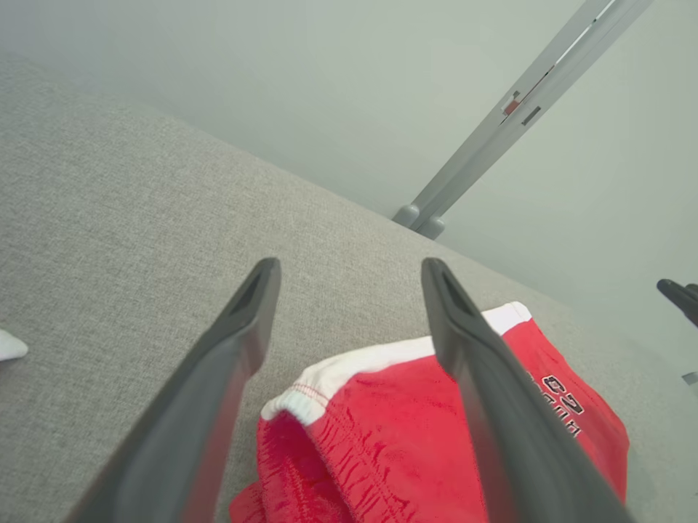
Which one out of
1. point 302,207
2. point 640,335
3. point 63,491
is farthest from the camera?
point 640,335

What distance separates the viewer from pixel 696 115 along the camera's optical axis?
21.76 inches

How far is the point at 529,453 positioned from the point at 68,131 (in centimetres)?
32.1

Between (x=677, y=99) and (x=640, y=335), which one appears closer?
(x=677, y=99)

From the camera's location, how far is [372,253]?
326 millimetres

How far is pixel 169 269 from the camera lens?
211 millimetres

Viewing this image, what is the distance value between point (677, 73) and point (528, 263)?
41.6cm

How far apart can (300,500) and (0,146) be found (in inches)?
10.67

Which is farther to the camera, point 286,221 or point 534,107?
point 534,107

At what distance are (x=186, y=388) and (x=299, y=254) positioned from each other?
0.21 meters

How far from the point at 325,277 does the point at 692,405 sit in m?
0.59

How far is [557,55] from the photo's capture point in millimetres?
509

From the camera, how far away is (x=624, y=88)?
0.54 meters

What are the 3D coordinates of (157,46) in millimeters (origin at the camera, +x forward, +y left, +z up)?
(510, 289, 325)

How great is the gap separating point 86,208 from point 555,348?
0.41 meters

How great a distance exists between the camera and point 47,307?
0.17 metres

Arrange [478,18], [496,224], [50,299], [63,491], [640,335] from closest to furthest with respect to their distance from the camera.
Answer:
1. [63,491]
2. [50,299]
3. [478,18]
4. [496,224]
5. [640,335]

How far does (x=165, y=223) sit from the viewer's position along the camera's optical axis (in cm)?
23.1

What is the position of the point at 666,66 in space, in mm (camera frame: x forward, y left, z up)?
(508, -476, 292)

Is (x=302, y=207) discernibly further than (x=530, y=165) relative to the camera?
No

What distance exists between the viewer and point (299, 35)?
0.50 metres

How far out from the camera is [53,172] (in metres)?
0.21

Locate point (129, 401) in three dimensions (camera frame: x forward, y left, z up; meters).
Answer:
(0.162, 0.102, -0.065)
